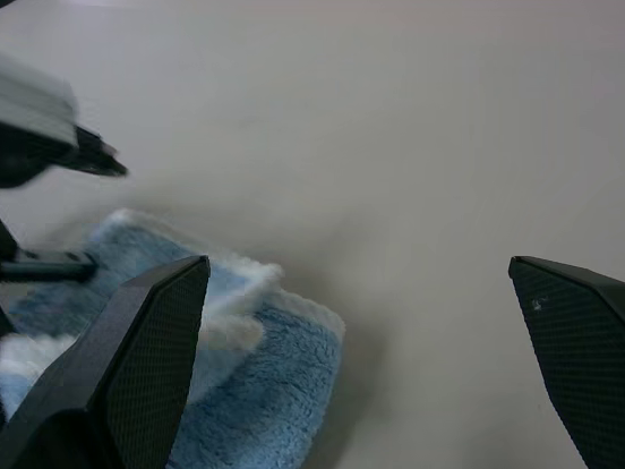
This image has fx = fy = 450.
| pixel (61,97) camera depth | 17.6 cm. |
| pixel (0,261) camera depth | 19.1 cm. |
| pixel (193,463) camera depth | 16.5 cm. |
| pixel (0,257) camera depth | 19.1 cm. |
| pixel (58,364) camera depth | 6.3 cm. |
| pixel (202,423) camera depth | 17.3 cm. |
